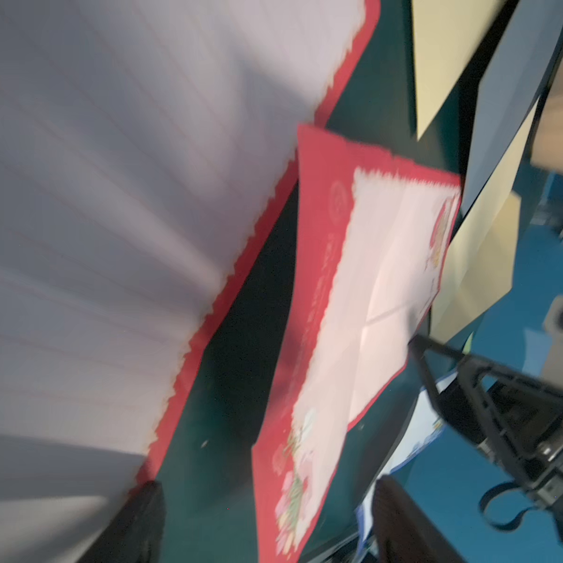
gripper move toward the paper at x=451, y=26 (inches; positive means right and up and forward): +3.2, +5.0, +4.6
